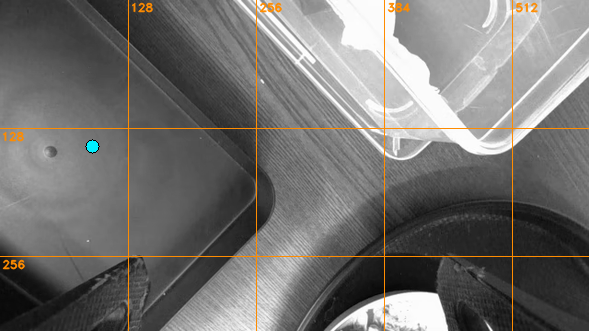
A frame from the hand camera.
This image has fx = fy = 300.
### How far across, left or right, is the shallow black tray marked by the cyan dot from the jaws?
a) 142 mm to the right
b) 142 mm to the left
b

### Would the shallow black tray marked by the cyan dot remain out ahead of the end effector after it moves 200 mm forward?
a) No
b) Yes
a

